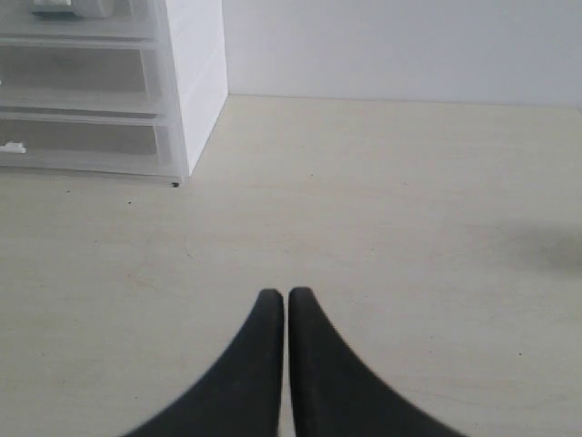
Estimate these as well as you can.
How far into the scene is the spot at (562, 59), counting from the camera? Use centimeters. roughly 60.6 cm
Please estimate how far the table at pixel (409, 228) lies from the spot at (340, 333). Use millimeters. roughly 141 mm
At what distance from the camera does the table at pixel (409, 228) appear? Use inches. roughly 16.5 in
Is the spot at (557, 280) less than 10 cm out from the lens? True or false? false
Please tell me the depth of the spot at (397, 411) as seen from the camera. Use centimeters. roughly 6.5 cm
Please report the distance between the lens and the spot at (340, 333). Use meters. roughly 0.321 m
